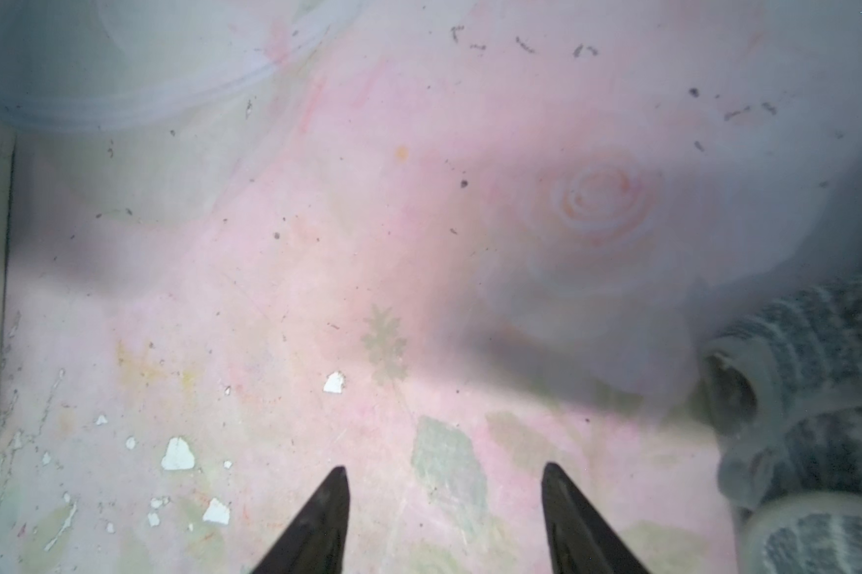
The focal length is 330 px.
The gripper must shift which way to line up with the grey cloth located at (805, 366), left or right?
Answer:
I'd say right.
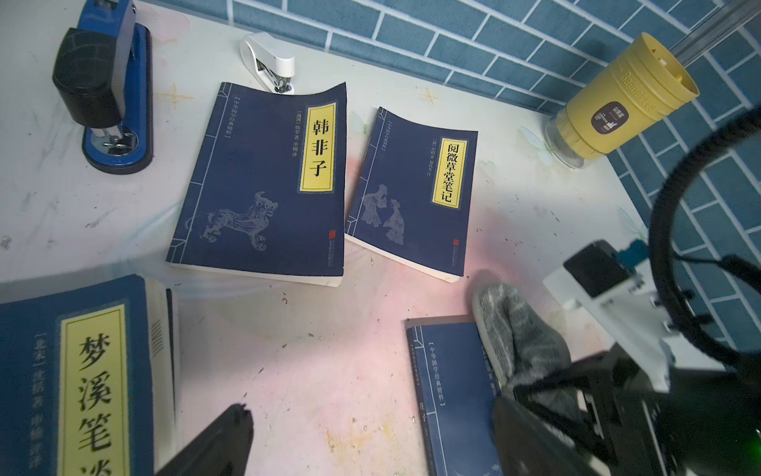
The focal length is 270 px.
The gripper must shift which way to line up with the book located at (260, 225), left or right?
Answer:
I'd say left.
